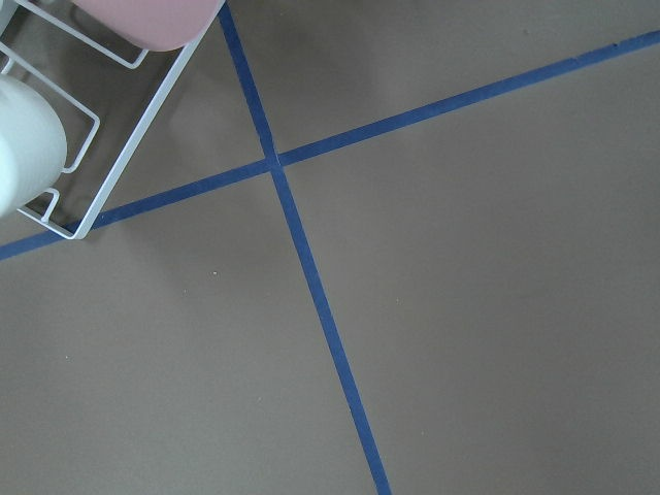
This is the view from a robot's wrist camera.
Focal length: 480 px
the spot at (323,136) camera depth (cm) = 35.4
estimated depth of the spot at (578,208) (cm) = 35.7
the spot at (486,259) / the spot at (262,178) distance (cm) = 17.7
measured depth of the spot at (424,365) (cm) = 36.1
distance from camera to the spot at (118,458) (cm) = 36.4
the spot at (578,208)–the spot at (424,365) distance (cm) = 16.4
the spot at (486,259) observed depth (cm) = 35.8
